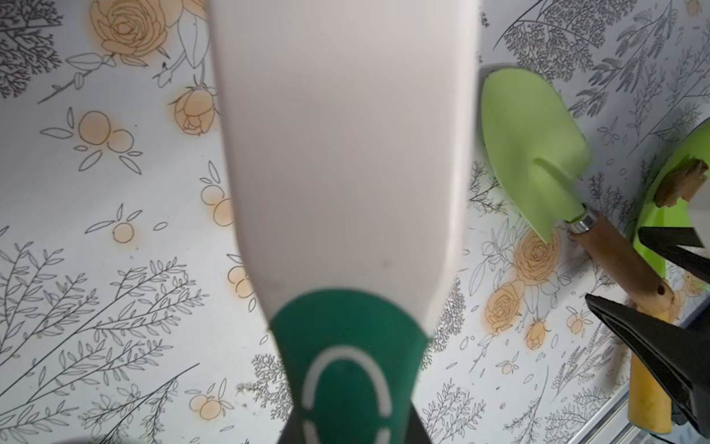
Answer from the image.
The distance from the camera to the brush near x=346, y=88 is 4.6 centimeters.
The vector from the surface at x=116, y=396 to the brush near x=346, y=88 has a length of 19.5 centimeters.
Of the surface at x=116, y=396 and the surface at x=564, y=352, the more remote from the camera is the surface at x=564, y=352.
The camera is separated from the surface at x=683, y=345 by 20.8 centimeters.
The camera depth at the surface at x=549, y=57 is 22.5 centimeters.
